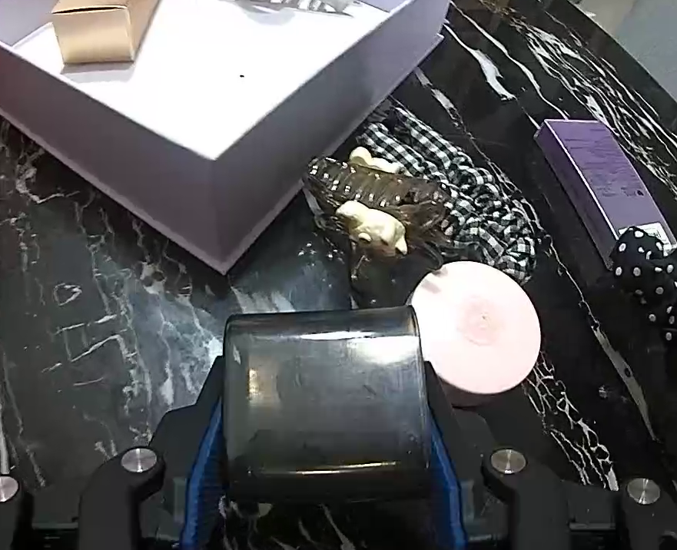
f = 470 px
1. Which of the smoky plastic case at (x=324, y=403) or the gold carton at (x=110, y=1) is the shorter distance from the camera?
Going with the smoky plastic case.
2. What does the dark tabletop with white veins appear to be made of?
It appears to be made of marble or a marble-effect material.
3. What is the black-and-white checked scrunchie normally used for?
It is normally used for tying back hair.
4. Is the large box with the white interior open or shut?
The large box is open.
